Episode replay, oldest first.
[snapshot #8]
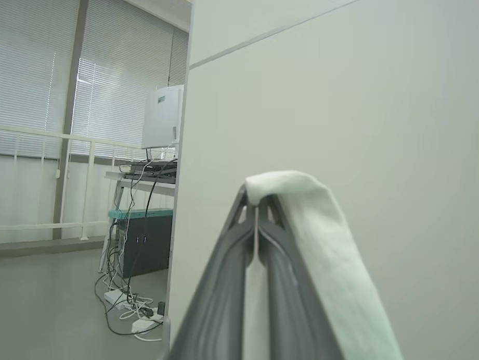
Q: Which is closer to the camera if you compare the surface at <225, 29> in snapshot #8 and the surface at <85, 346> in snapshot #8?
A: The surface at <225, 29> in snapshot #8.
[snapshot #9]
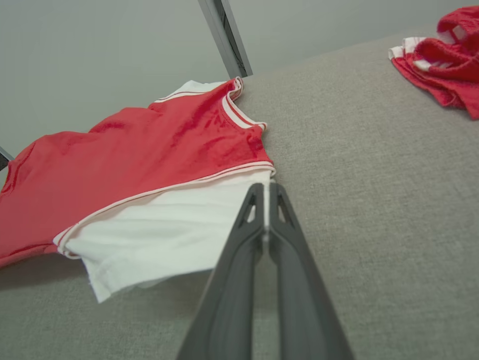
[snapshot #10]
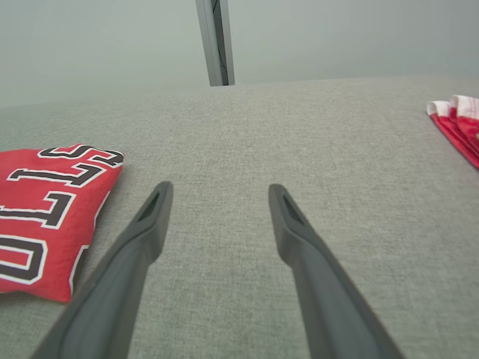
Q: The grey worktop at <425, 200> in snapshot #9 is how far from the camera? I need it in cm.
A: About 14.1 cm.
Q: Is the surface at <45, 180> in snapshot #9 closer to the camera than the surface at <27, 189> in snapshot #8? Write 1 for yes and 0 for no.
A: 1
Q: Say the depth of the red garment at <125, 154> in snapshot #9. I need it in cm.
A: About 31.7 cm.
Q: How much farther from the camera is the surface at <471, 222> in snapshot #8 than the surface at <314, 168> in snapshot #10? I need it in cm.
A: 23.1 cm.
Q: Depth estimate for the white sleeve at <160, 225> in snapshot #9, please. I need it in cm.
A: About 17.9 cm.
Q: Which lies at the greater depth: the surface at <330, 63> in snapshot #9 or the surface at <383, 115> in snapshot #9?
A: The surface at <330, 63> in snapshot #9.
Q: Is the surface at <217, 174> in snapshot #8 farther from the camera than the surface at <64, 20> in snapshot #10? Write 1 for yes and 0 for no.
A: 1
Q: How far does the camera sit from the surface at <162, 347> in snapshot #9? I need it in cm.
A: About 15.0 cm.
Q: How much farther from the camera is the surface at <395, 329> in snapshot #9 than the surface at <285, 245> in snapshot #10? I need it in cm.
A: 2.1 cm.
